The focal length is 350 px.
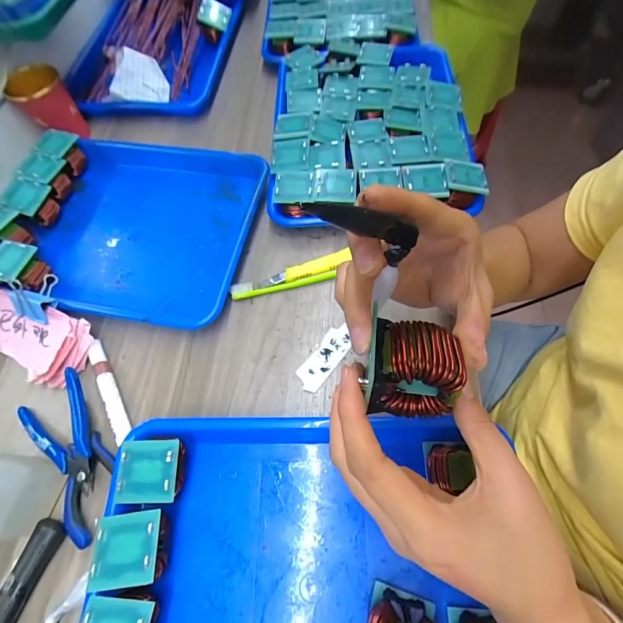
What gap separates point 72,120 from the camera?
0.511m

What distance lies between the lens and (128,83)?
509mm

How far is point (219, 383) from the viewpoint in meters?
0.349

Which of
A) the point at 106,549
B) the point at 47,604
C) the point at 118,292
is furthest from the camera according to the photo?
the point at 118,292

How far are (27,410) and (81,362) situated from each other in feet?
0.214

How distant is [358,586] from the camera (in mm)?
267

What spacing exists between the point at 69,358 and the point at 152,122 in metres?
0.435

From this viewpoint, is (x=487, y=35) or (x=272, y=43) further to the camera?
(x=487, y=35)

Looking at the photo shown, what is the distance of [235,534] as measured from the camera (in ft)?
0.942

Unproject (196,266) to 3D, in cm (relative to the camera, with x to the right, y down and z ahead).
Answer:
(-13.7, -5.4, 41.3)

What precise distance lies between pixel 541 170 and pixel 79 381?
6.812ft

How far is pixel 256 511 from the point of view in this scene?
29.3cm

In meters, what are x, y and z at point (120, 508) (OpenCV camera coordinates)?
(-0.147, 0.152, 0.265)

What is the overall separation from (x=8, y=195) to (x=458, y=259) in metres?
0.517

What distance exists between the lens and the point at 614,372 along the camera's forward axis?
229 mm

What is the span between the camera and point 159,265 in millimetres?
421

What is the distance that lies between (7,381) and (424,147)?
528 millimetres

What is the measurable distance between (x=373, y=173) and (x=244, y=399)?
0.928 feet

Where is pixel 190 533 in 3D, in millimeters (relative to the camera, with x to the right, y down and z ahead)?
(-101, 184, 287)

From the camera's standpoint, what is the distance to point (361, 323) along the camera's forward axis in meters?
0.162

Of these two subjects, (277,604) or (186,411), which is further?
(186,411)

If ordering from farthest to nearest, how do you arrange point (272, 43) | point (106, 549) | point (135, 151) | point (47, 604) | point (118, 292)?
point (272, 43) > point (135, 151) > point (118, 292) > point (47, 604) > point (106, 549)

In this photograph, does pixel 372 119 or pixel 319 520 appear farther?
pixel 372 119
